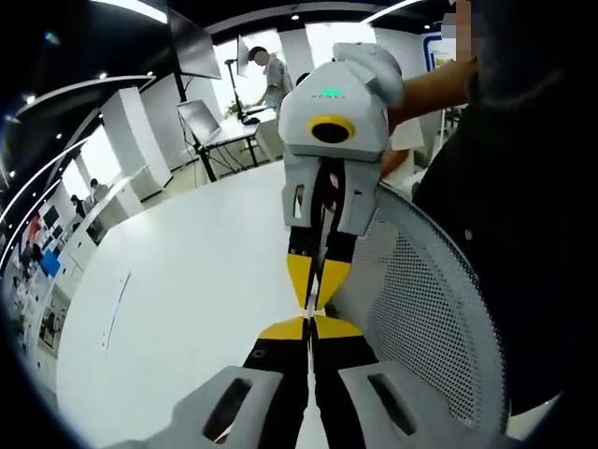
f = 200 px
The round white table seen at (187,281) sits fifteen inches from the camera.
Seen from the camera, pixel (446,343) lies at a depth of five inches.
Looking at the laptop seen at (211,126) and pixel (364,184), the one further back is the laptop seen at (211,126).
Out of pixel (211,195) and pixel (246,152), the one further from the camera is pixel (246,152).
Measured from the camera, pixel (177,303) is thirteen inches away.
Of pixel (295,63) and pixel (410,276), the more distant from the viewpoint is pixel (295,63).
